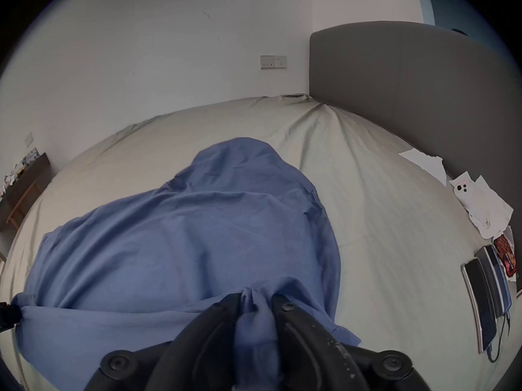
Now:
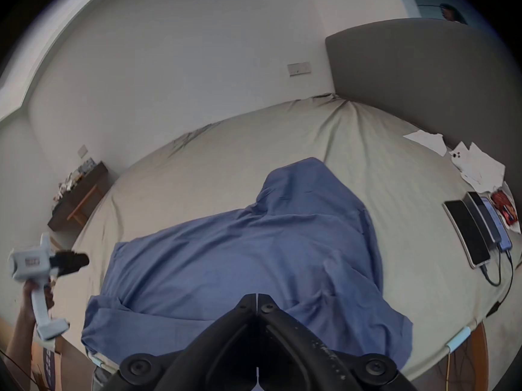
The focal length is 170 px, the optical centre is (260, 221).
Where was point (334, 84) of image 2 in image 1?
[310, 84]
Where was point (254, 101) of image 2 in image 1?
[214, 93]
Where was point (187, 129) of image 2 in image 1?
[133, 120]
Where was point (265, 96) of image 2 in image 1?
[228, 89]
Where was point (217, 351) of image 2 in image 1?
on the gripper
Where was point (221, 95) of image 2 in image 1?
[177, 82]
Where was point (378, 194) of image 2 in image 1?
[388, 260]
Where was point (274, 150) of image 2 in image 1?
hidden
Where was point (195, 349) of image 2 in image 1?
on the gripper
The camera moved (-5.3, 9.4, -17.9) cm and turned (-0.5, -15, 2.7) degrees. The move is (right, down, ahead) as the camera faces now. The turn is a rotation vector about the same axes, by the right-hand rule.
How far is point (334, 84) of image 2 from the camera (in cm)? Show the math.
Match in image 1: (310, 84)
Lens distortion: too large to triangulate
Depth by eye ≈ 94.8 cm
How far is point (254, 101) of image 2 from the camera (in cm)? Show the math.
Match in image 1: (214, 93)
Lens distortion: too large to triangulate
Depth by eye ≈ 109.5 cm
